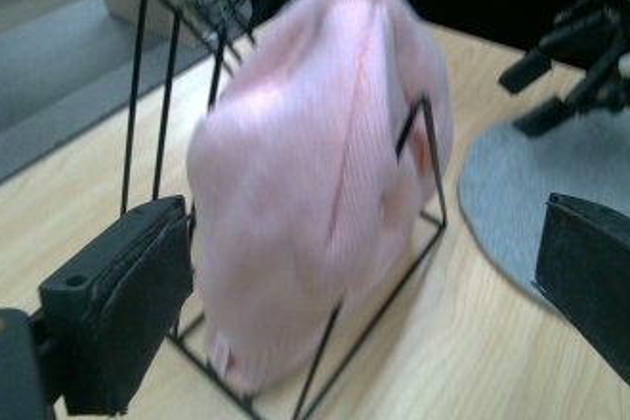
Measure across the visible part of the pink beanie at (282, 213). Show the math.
Real size ≈ 16.9 cm
Edges: (206, 323), (418, 20)
Apparent size = √((418 - 206)² + (323 - 20)²) = 370 px
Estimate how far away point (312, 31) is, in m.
0.14
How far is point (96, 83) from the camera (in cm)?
147.7
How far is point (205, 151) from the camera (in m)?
0.16
